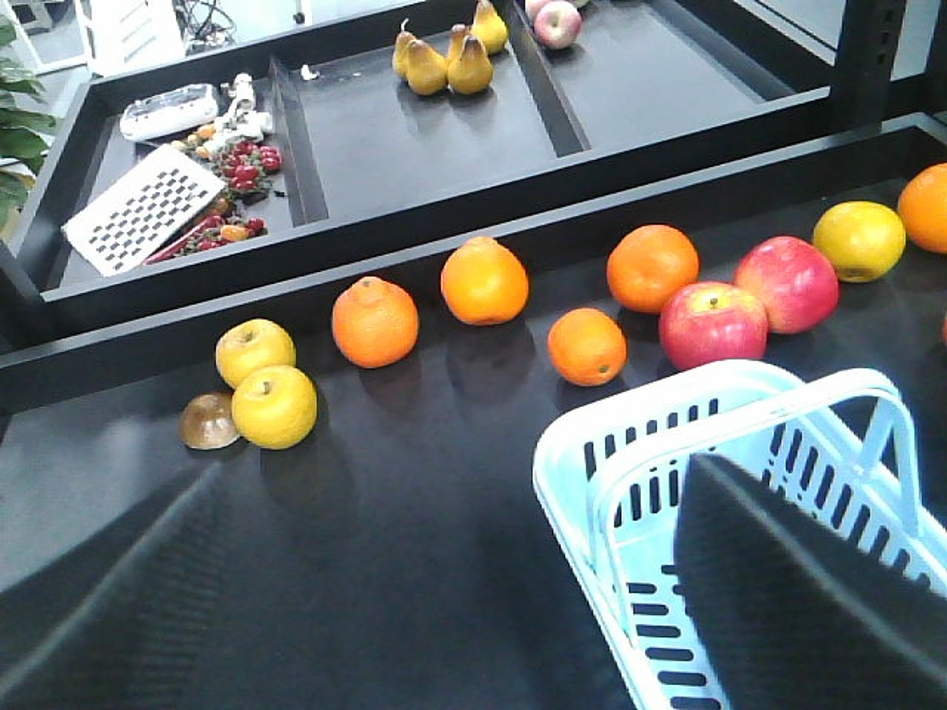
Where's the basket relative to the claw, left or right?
Right.
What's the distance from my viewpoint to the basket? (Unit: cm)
About 37cm.
